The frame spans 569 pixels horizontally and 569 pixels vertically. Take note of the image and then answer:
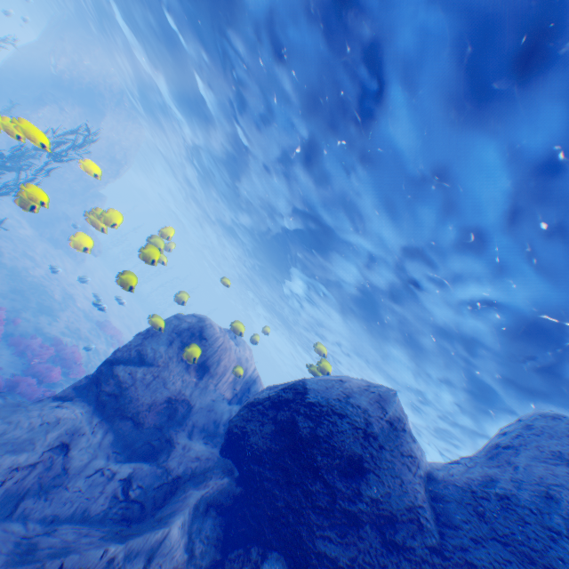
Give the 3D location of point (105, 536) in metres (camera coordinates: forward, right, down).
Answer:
(5.03, -3.17, 4.46)

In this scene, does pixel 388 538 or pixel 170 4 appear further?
pixel 170 4

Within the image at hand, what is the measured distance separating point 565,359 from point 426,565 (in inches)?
248

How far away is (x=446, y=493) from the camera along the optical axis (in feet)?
17.7

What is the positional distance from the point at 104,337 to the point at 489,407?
22.8 m

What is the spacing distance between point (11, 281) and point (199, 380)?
14.1 m

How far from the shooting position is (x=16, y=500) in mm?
5680

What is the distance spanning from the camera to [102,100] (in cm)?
2411

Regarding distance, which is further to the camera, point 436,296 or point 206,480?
point 436,296

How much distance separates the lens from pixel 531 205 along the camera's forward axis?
5820mm

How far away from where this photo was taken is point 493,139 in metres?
5.61

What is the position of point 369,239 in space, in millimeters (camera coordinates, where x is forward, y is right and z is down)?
(10727, 3201, -1693)

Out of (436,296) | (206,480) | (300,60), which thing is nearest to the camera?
(206,480)

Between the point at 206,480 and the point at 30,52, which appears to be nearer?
the point at 206,480

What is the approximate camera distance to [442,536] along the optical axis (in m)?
4.88

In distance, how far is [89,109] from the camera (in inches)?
933

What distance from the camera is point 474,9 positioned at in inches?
185

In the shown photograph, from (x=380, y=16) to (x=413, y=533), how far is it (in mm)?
9765

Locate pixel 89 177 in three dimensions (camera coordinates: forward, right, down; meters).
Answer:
(26.61, -18.25, -10.02)

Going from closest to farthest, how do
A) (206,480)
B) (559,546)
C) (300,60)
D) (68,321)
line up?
1. (559,546)
2. (206,480)
3. (300,60)
4. (68,321)

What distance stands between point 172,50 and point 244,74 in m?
5.97

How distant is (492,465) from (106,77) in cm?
3275

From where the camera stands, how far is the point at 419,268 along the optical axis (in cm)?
956
